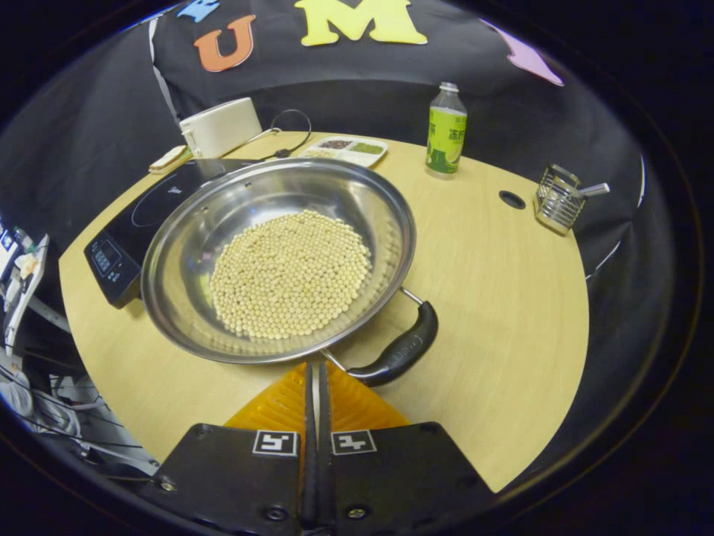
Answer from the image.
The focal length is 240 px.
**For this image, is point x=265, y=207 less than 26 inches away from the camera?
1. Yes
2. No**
1.

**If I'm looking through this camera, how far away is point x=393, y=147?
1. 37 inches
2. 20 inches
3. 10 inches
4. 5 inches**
2.

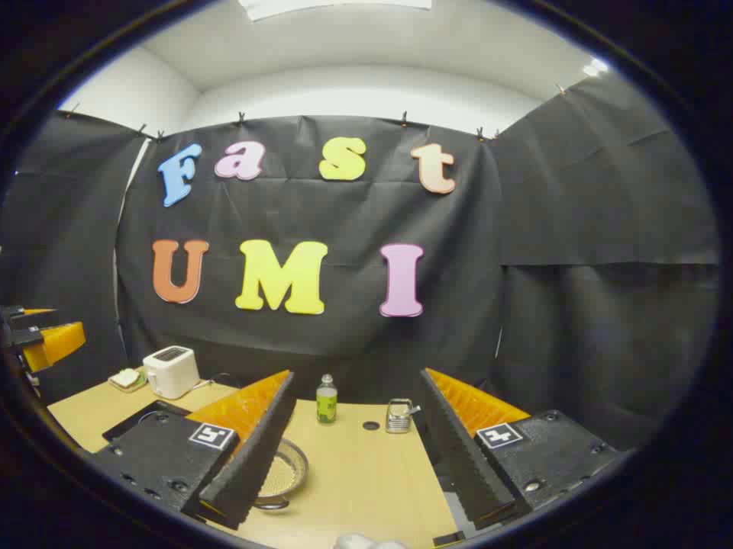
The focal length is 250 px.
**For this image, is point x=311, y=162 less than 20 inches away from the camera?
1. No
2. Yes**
1.

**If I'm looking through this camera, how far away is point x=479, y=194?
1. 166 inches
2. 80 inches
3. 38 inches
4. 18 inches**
3.

